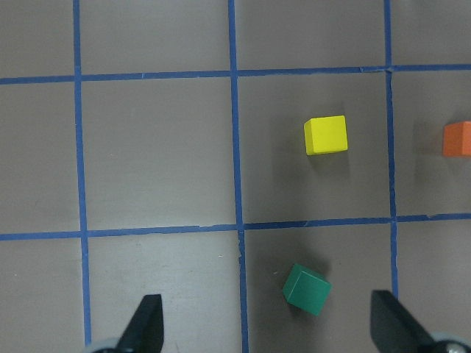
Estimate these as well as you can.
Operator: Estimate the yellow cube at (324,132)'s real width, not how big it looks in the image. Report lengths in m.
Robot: About 0.059 m, judging by the image.
